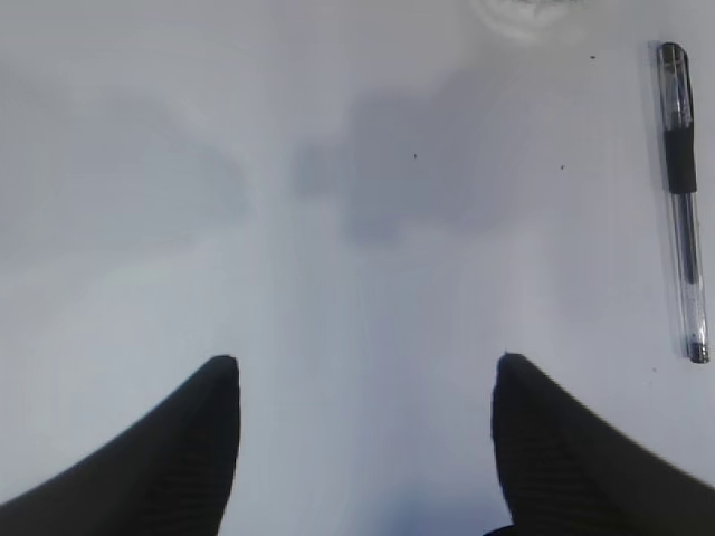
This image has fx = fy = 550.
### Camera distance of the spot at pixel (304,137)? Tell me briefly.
Along the camera's viewing axis, the spot at pixel (304,137) is 237mm out.

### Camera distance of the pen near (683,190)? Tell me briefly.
Along the camera's viewing axis, the pen near (683,190) is 258mm out.

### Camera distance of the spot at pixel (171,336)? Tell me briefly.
Along the camera's viewing axis, the spot at pixel (171,336) is 237mm out.

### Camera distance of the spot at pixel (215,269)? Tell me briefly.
Along the camera's viewing axis, the spot at pixel (215,269) is 237mm out.

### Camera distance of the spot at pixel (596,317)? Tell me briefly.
Along the camera's viewing axis, the spot at pixel (596,317) is 263mm out.

